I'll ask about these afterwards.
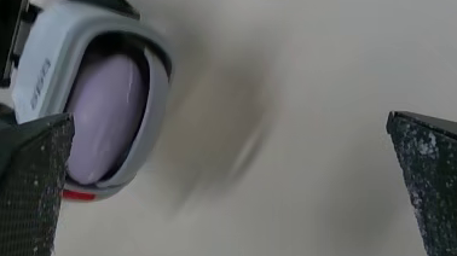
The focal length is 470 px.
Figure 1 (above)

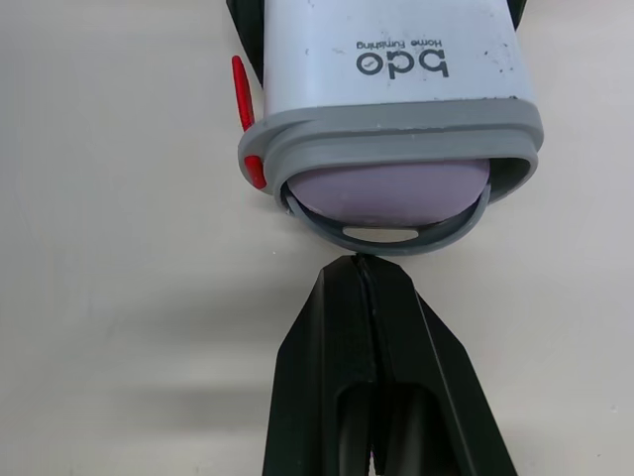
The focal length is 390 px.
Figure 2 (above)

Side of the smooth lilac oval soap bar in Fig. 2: right.
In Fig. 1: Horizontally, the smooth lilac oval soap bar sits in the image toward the left.
